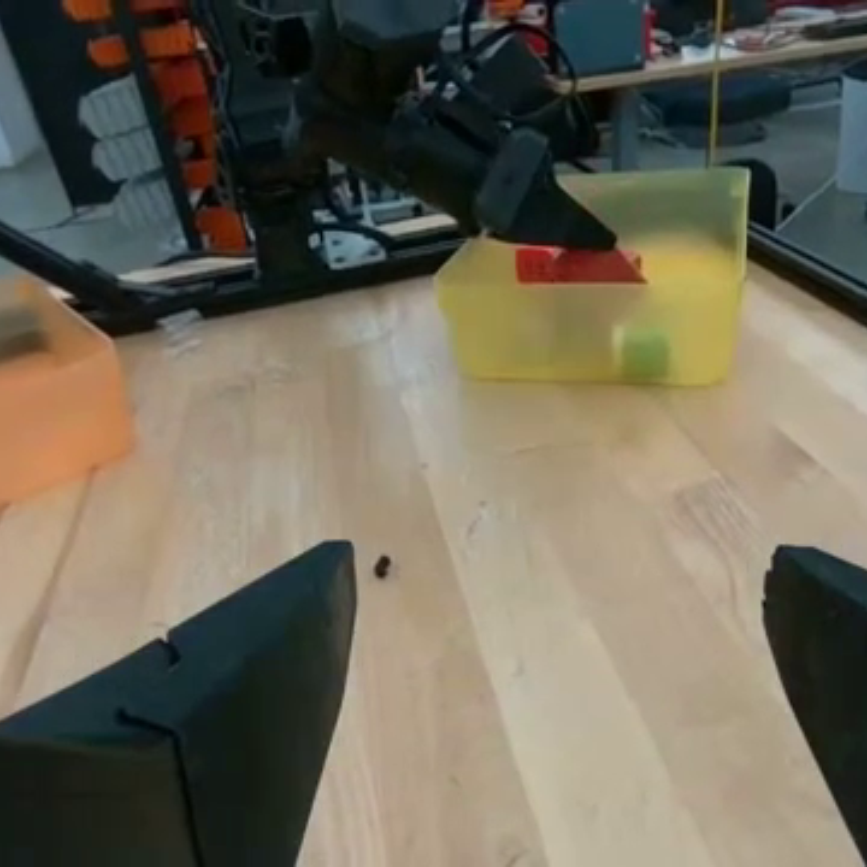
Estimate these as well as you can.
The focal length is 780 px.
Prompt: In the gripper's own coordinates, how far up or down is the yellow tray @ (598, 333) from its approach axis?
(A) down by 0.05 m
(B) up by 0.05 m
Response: (A)

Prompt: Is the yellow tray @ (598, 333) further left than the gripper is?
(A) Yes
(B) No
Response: (B)

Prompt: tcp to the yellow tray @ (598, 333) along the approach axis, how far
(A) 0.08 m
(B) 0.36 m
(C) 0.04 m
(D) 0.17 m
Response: (B)

